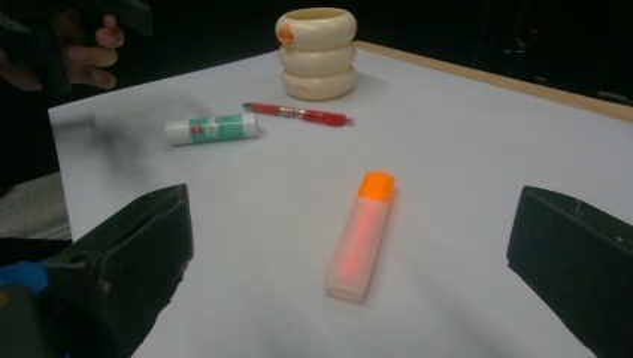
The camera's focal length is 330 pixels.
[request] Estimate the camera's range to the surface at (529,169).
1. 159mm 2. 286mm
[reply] 2
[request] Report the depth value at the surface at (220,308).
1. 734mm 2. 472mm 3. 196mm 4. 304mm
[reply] 3
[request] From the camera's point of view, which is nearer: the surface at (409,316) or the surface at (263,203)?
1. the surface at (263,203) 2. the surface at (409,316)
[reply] 2
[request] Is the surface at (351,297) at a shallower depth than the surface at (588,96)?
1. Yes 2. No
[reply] 1
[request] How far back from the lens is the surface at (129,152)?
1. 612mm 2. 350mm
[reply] 2
